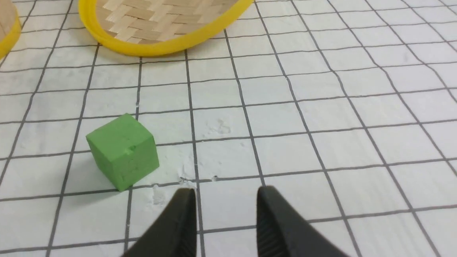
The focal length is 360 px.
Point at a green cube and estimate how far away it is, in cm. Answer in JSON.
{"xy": [121, 141], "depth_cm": 24.6}
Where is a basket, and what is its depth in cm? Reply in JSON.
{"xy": [153, 12], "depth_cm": 40.7}
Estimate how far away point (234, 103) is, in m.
0.325
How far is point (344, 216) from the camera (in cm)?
24.2
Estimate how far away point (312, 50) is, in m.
0.385
